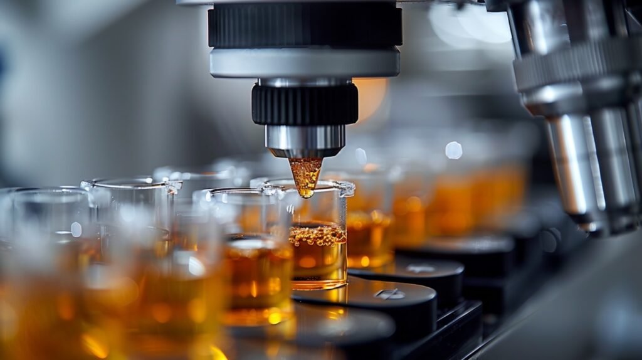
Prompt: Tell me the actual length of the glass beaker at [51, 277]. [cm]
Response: 4 cm.

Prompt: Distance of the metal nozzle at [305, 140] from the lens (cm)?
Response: 31 cm.

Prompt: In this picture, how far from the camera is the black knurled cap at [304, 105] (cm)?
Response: 31 cm.

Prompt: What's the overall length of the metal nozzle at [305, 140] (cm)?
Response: 2 cm.

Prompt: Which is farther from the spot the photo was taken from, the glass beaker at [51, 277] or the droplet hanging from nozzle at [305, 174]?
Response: The droplet hanging from nozzle.

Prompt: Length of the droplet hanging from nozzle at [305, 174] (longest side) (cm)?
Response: 1 cm.

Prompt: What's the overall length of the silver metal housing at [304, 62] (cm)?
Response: 4 cm.

